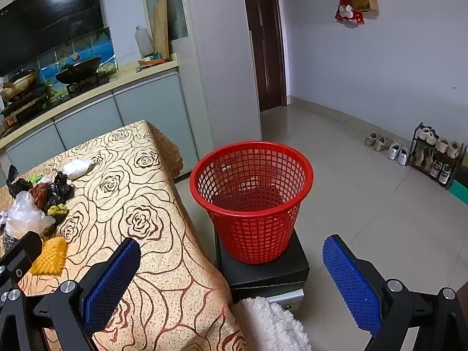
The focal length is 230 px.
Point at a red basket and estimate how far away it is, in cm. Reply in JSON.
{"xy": [251, 186], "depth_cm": 49.6}
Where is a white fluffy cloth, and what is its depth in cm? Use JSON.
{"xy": [275, 330], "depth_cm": 26.5}
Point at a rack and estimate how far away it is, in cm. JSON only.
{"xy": [416, 143], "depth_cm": 119.7}
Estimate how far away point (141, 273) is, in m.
0.235
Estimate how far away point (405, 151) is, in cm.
131.4
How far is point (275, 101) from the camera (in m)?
2.389
